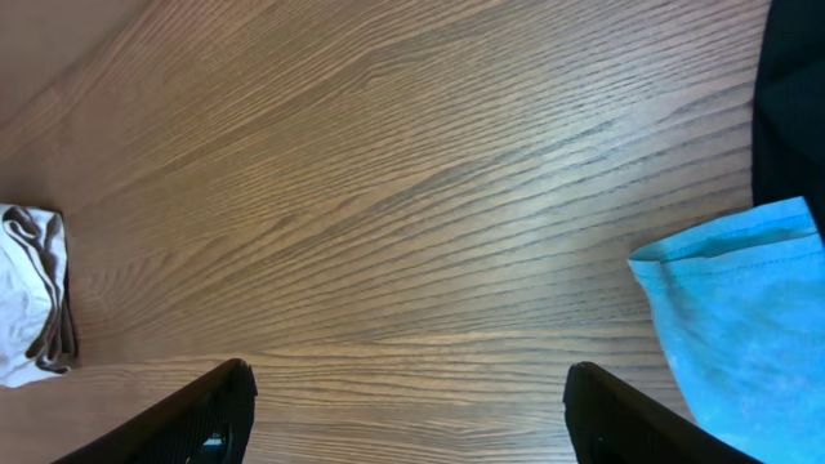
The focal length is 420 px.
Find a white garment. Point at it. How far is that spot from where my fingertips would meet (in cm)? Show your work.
Where the fingertips would meet: pixel (407, 383), depth ≈ 9.5 cm
White garment: pixel (39, 353), depth ≈ 54.4 cm
Ahead = object depth - fingertip depth = 54.4 - 9.5 = 44.9 cm
Right of the fingertips ≈ -48.5 cm
Down from the fingertips ≈ 12.8 cm
Distance = sqrt(ahead^2 + right^2 + down^2) = sqrt(44.9^2 + (-48.5)^2 + 12.8^2) = 67.3 cm
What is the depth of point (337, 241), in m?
0.351
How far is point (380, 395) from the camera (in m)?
0.348
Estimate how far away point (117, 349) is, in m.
0.537
